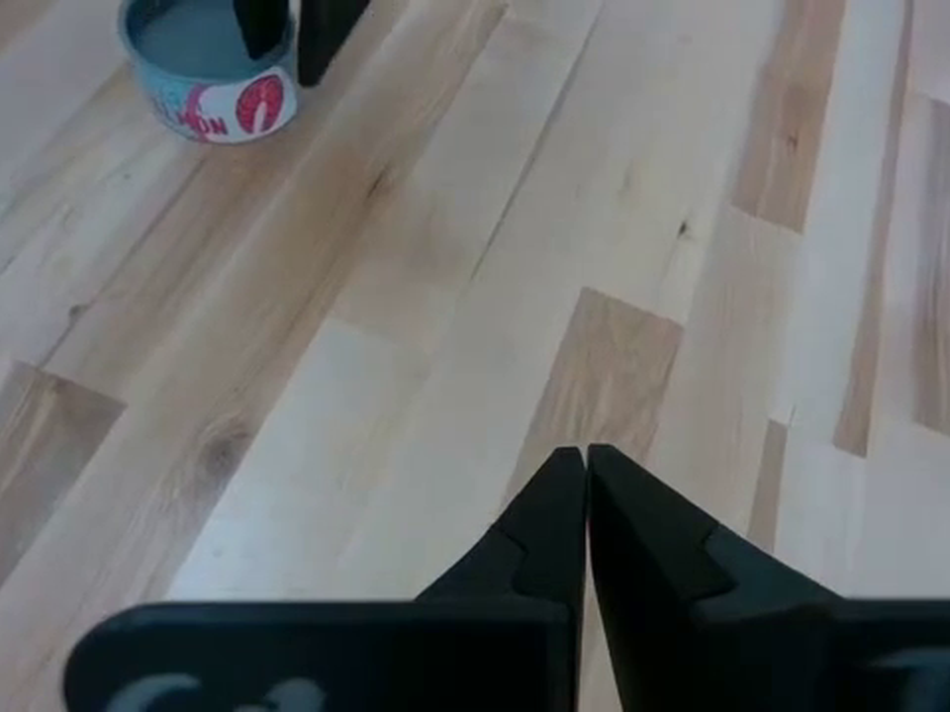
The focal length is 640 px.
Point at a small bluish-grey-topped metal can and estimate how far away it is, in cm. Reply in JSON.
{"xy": [222, 95], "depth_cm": 24.7}
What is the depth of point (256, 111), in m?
0.260
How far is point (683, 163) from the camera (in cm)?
31.4
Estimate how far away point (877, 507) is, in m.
0.258
